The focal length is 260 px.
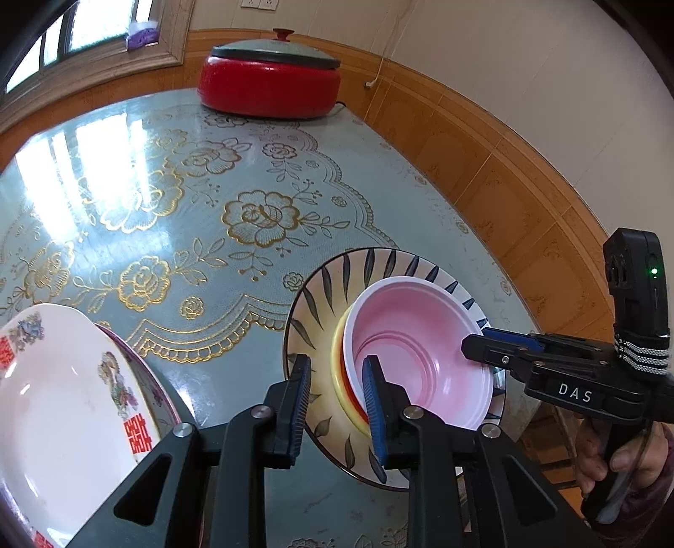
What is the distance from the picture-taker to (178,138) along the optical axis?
314 millimetres

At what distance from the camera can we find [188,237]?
0.736 ft

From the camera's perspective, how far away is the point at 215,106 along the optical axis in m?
0.370

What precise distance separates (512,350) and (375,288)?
0.334 feet

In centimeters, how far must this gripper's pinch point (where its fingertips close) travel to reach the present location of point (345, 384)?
1.6

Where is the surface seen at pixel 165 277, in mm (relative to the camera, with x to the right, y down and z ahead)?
(-152, -16, 195)

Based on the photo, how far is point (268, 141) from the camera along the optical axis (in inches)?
14.46

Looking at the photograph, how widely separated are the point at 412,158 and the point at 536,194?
705 mm

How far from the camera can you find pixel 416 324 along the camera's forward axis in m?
0.196

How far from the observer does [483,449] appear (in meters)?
0.057

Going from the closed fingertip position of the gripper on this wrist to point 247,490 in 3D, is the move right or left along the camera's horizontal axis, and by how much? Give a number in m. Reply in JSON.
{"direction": "left", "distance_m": 0.020}

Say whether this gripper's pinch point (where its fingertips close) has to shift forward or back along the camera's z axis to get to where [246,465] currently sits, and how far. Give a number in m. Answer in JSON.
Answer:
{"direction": "back", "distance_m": 0.078}

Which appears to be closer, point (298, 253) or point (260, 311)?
point (260, 311)

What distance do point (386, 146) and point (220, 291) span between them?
19.06 inches

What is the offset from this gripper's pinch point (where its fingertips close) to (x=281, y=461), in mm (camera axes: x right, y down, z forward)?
(-16, 15, -66)

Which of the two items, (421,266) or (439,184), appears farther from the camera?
(439,184)

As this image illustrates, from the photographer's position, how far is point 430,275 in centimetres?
22.0

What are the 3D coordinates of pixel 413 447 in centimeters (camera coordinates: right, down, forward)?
(2.3, 4.6, 6.5)

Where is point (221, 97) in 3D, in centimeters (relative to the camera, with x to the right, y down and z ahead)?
(-21.8, -37.9, 35.4)

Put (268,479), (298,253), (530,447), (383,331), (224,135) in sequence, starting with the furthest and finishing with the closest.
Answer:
1. (530,447)
2. (224,135)
3. (298,253)
4. (383,331)
5. (268,479)

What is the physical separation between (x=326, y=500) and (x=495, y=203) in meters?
1.160

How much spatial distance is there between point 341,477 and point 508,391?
0.717 ft

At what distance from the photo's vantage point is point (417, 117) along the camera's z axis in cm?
109.0

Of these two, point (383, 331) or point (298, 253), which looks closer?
point (383, 331)

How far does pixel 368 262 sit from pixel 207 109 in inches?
20.07

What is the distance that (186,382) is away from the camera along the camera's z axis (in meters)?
0.160

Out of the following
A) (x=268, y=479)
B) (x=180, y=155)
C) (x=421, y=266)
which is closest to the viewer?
(x=268, y=479)
